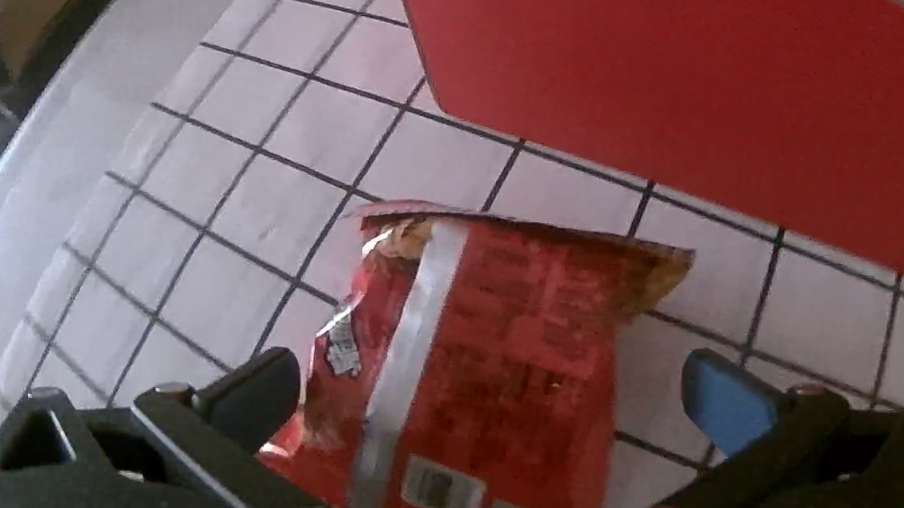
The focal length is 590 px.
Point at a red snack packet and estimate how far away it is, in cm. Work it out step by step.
Location: (497, 351)
Opposite edges: (335, 315), (615, 416)
Size in the image = √((615 - 335)² + (416 - 315)²) = 298 px
Actual size ≈ 6.4 cm
Depth = focal length · actual size / size in the image = 590 · 6.4 / 298 = 12.7 cm
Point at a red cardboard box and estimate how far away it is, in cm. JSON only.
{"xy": [744, 89], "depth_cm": 12.7}
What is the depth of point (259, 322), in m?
0.187
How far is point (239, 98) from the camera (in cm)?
23.3
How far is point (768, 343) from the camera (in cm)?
16.5
